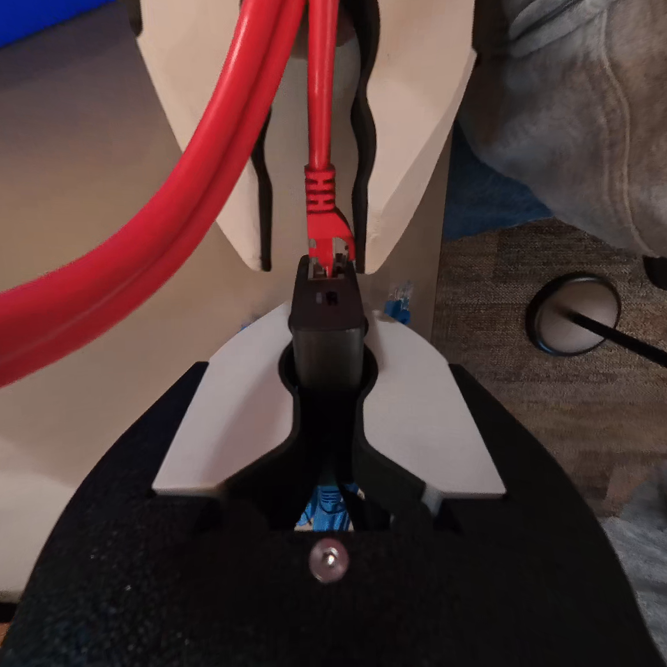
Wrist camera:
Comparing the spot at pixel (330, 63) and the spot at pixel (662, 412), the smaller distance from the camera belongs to the spot at pixel (330, 63).
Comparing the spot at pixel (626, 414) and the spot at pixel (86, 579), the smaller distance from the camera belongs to the spot at pixel (86, 579).
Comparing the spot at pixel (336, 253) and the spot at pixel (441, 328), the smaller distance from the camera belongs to the spot at pixel (336, 253).
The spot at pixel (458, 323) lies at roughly 98 cm from the camera.
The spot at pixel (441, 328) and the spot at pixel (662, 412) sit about 77 cm from each other.
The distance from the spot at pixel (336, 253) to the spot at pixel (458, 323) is 95 cm.
